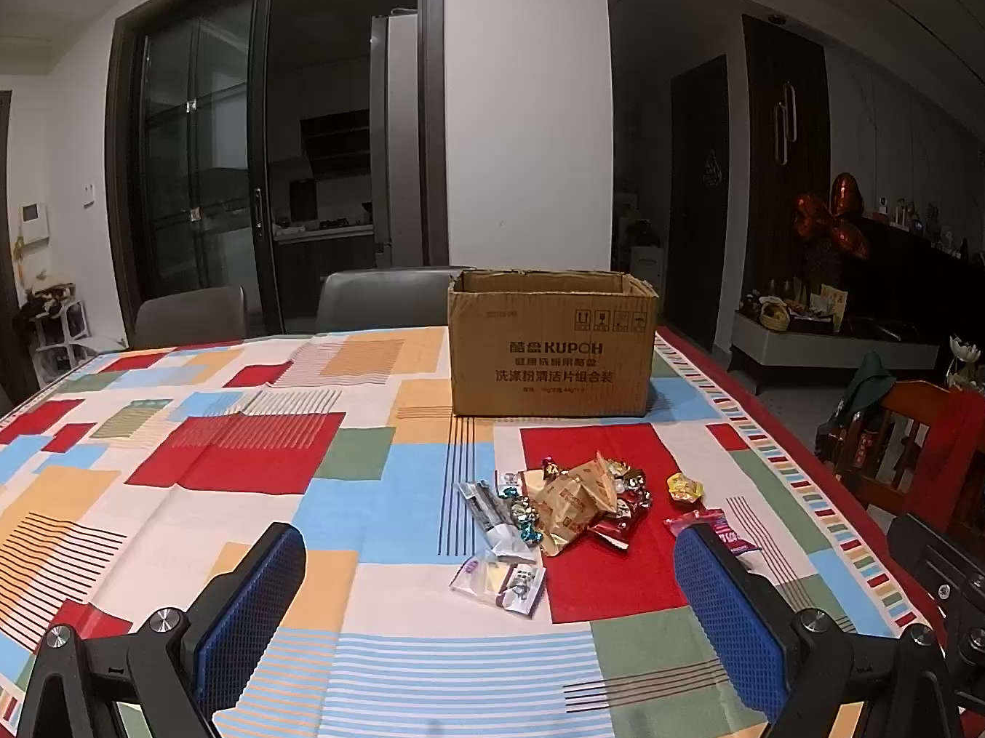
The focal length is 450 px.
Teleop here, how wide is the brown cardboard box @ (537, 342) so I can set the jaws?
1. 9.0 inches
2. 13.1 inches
1.
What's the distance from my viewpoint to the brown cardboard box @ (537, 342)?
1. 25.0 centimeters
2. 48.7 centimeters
2.
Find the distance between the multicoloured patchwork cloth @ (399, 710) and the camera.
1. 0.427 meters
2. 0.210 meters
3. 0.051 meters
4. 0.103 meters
2.
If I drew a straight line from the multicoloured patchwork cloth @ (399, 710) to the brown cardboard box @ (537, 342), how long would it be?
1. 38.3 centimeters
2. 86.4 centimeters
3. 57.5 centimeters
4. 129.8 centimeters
1.
